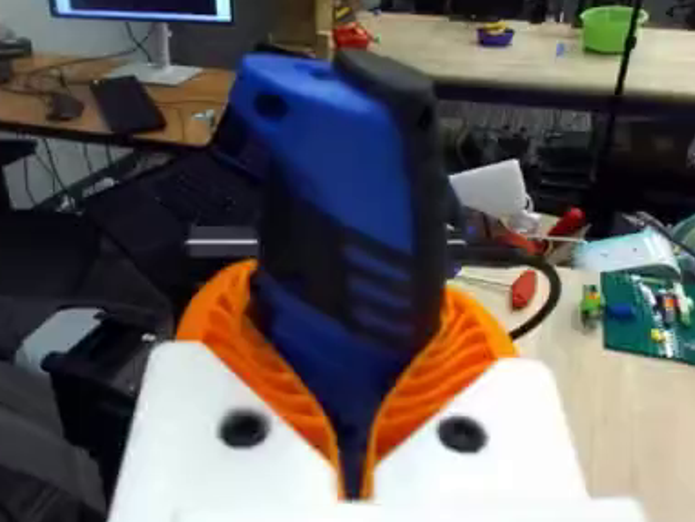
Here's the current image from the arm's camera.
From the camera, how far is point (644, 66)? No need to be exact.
about 2.2 m
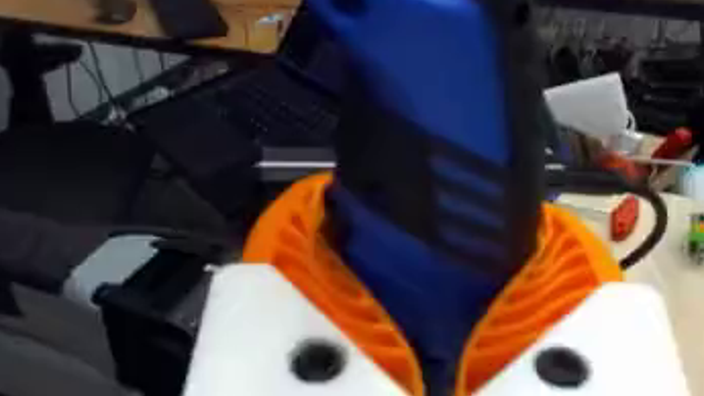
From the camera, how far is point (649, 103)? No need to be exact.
about 2.6 m
